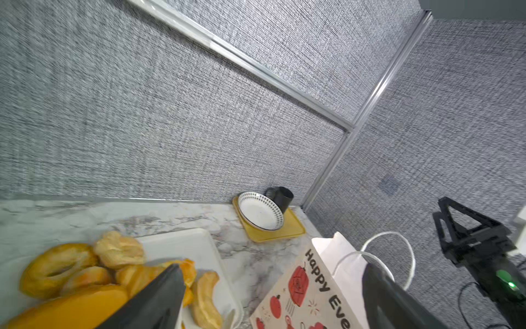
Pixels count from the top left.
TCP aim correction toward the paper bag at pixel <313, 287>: 7 cm right, 21 cm down
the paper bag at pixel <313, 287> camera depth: 30 cm
